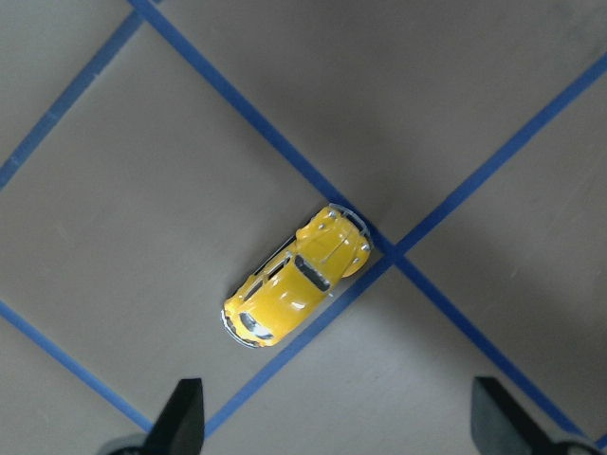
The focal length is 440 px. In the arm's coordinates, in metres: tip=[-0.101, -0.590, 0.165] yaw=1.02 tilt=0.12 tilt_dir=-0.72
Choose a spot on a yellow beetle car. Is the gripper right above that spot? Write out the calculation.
Yellow beetle car: pixel (329, 248)
Where the gripper would land: (328, 271)
Offset right in the image ≈ 0.001 m
Offset up in the image ≈ 0.014 m
Image right, in the arm's axes = (cos(yaw), sin(yaw)) = (cos(1.02), sin(1.02)) = (0.523, 0.852)
Image up, in the arm's axes = (-sin(yaw), cos(yaw)) = (-0.852, 0.523)
Move = offset right * image right + offset up * image up = 0.001 * (0.523, 0.852) + 0.014 * (-0.852, 0.523) = (-0.011, 0.008) m
Target = tip + move = (-0.101, -0.590) + (-0.011, 0.008) = (-0.112, -0.582) m
Distance to move = sqrt((-0.011)^2 + 0.008^2) = 0.014 m
Lined up (within 0.02 m)? 0.014 < 0.02, so yes
